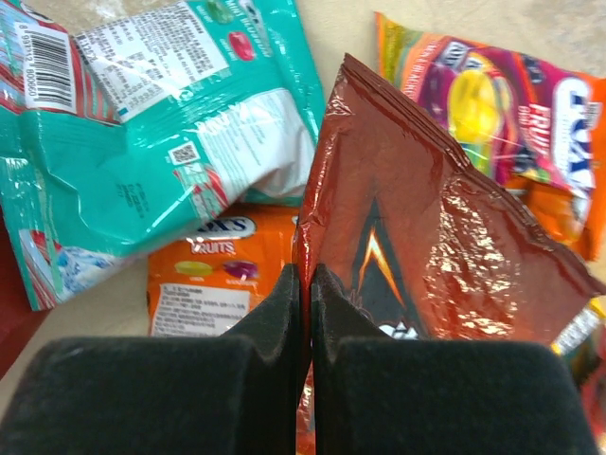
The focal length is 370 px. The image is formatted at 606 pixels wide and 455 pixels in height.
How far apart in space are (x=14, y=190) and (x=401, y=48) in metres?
0.21

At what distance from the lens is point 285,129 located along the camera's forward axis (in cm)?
17.9

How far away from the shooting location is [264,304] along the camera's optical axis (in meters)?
0.10

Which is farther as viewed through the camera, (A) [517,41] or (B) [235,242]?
(A) [517,41]

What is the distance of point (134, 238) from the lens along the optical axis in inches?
6.00

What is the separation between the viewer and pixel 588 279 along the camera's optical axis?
192 mm

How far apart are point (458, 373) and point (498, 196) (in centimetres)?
17.5

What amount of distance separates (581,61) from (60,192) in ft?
1.21

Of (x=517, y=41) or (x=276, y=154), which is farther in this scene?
(x=517, y=41)

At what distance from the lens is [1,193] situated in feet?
0.47

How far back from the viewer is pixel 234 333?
8.2 centimetres

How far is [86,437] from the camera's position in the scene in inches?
1.15

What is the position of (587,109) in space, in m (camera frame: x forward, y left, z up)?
(0.226, -0.171, 0.076)

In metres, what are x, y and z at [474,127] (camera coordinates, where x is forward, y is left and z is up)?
(0.201, -0.090, 0.057)

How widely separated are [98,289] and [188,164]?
9.3 centimetres

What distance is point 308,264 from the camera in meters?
0.13
